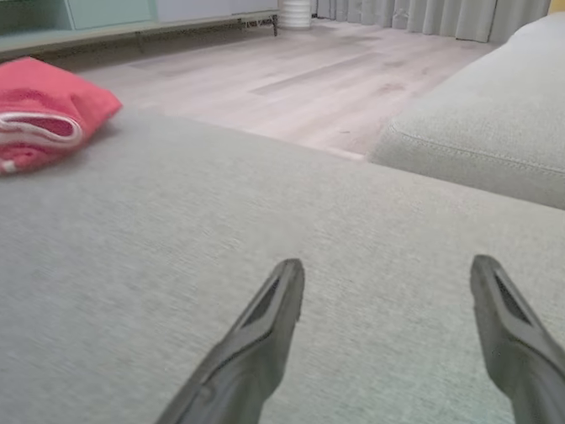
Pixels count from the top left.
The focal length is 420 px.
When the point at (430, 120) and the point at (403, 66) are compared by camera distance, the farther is the point at (403, 66).
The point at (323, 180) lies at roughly 0.31 m from the camera.
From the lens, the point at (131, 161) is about 0.35 m away.
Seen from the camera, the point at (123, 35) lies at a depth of 2.43 m.
